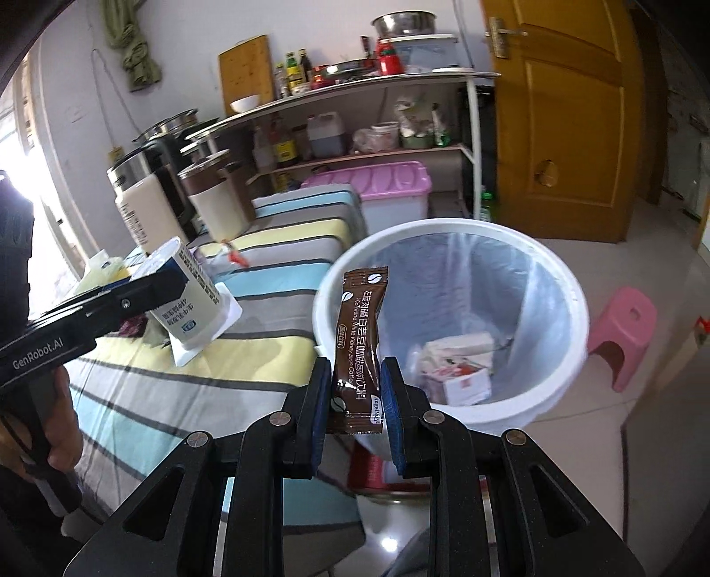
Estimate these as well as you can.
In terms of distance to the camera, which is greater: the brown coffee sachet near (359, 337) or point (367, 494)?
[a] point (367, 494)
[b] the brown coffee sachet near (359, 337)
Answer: [a]
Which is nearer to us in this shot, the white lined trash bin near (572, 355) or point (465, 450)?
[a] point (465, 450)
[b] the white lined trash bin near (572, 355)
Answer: [a]
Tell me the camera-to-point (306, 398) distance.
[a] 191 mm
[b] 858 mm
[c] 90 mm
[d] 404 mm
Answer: [c]
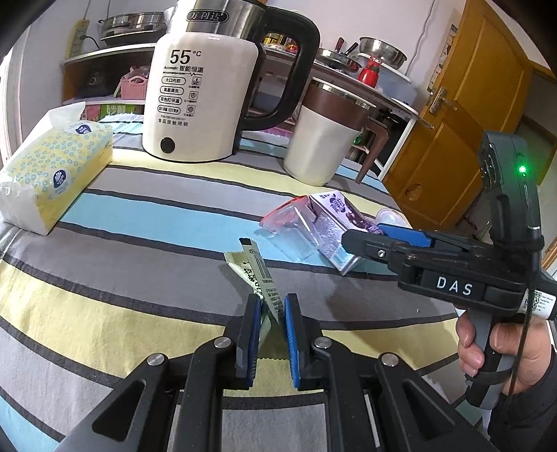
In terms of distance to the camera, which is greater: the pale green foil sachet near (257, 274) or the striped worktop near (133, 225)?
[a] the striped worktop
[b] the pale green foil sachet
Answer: [a]
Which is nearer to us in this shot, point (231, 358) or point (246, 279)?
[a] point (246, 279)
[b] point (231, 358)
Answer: [b]
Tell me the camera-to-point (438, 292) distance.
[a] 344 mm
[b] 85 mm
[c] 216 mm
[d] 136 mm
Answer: [b]
